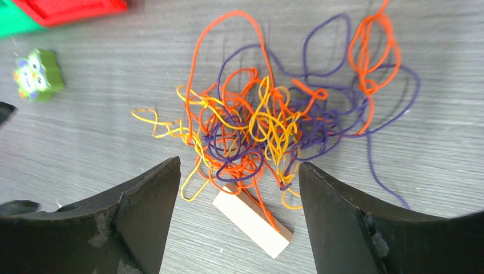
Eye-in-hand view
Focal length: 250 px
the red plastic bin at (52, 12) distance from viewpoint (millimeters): 248
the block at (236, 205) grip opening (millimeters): 26
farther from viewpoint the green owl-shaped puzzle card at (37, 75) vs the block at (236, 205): green owl-shaped puzzle card
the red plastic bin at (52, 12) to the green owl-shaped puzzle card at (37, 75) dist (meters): 0.098
